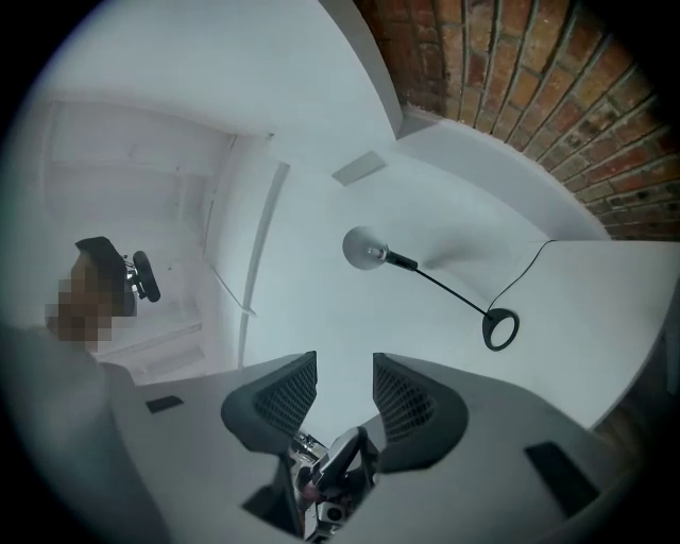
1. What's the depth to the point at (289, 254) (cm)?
94 centimetres
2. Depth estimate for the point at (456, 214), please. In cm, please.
53 centimetres
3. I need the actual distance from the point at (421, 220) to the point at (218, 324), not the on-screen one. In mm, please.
2253 millimetres
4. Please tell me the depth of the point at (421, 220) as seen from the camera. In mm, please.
594 millimetres
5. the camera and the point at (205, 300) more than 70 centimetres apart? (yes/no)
yes
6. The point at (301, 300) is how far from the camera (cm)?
94 centimetres
